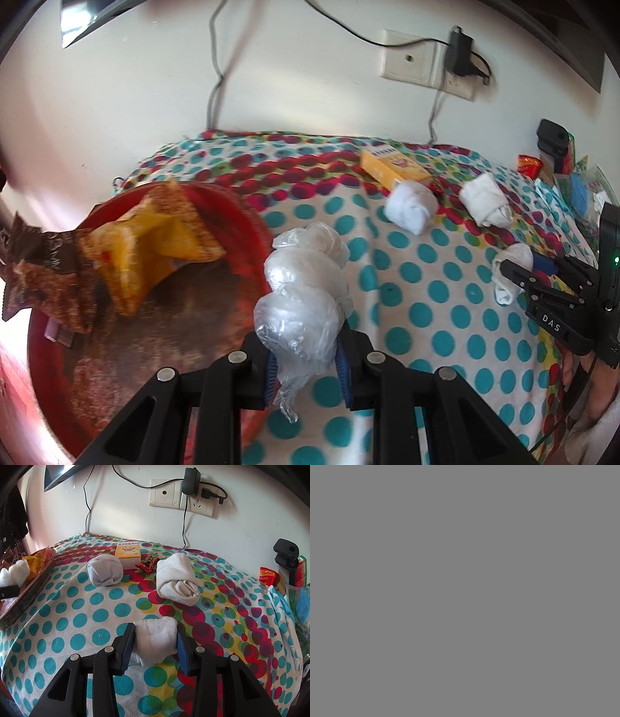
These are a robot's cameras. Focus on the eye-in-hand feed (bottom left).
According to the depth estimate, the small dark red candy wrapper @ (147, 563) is 22.1 cm from the camera.
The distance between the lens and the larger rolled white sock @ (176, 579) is 14.7 cm.
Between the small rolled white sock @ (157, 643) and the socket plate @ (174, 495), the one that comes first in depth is the small rolled white sock.
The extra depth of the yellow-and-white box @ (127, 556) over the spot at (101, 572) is 4.3 cm.
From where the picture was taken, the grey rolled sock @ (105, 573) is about 17.3 cm away.
